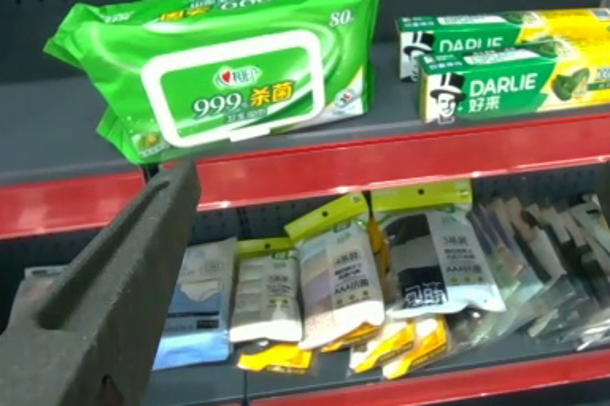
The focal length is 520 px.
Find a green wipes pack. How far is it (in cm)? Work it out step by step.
Location: (224, 62)
Edges: (97, 86), (370, 37)
Apparent size = √((370 − 97)² + (86 − 37)²) = 277 px
Real size ≈ 18.8 cm
Distance = focal length × real size / apparent size = 520 × 18.8 / 277 = 35.3 cm
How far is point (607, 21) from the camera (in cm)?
46.2
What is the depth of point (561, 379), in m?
0.867
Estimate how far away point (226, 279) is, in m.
0.775
